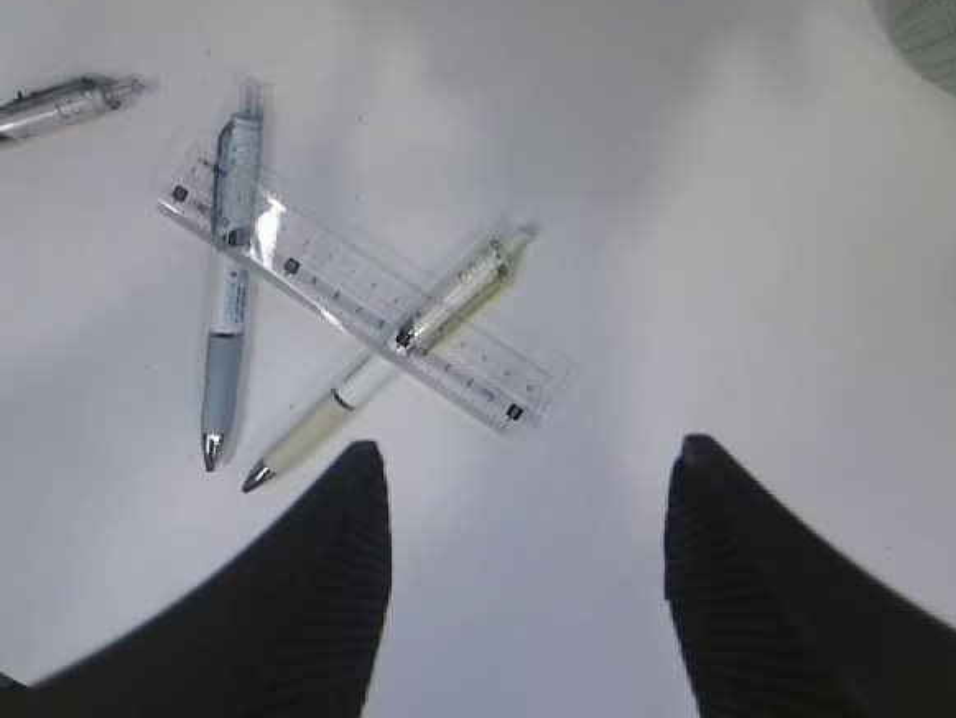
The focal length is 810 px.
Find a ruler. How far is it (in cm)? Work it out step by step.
Pixel: (356, 285)
Edge pixels: (340, 328), (387, 252)
Apparent span = √((387 − 340)² + (328 − 252)²) = 89 px
Real span ≈ 3.5 cm
Depth = focal length × real span / apparent span = 810 × 3.5 / 89 = 31.9 cm
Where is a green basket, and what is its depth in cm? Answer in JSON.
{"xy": [945, 33], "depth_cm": 22.4}
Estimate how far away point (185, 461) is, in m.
0.326
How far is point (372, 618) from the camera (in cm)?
10.8
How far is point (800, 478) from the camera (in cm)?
30.4
